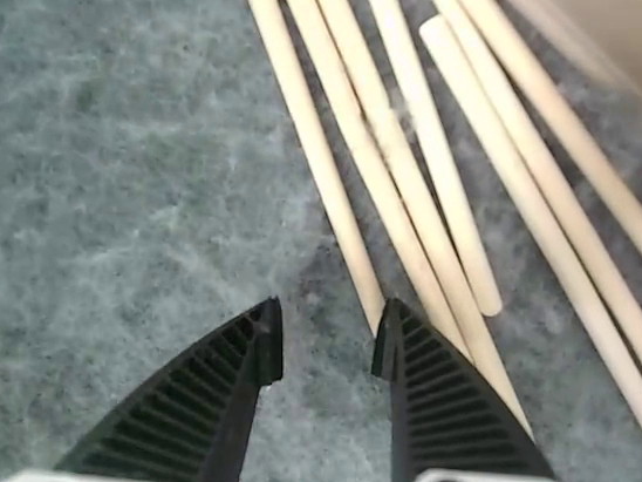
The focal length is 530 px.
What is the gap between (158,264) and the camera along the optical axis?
0.124m

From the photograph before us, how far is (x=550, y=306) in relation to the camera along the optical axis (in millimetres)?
124

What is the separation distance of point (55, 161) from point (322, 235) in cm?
6.3

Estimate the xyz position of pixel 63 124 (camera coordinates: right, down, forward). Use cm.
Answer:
(-5.7, -2.6, 11.8)

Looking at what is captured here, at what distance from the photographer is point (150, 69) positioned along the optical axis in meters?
0.116

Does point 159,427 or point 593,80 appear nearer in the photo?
point 159,427

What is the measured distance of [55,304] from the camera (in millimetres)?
126

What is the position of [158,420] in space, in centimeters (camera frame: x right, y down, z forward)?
(-2.8, 3.0, 9.0)

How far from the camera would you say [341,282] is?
0.406 feet

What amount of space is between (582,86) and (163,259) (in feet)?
0.329

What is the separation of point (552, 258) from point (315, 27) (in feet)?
0.237

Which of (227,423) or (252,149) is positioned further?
(252,149)

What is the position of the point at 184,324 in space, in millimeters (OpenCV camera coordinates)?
(-33, 20, 126)

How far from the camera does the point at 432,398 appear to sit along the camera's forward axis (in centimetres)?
9.7

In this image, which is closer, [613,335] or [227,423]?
[227,423]

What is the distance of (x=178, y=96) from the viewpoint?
11.7 centimetres

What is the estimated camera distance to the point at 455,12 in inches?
4.25

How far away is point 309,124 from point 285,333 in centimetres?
4.9

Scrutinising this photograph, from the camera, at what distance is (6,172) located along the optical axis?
120 millimetres

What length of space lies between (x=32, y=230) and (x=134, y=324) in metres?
0.032
